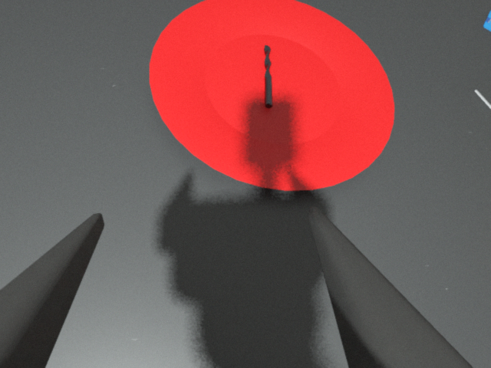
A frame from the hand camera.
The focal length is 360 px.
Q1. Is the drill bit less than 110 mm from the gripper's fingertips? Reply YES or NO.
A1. NO

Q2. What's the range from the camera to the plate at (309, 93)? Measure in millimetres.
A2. 357 mm

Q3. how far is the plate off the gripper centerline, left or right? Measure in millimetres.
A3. right 83 mm

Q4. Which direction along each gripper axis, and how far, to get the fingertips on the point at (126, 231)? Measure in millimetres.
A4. left 72 mm, down 102 mm and forward 127 mm

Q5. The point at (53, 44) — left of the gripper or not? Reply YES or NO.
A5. YES

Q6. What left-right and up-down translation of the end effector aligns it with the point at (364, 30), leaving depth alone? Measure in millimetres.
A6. right 161 mm and up 8 mm

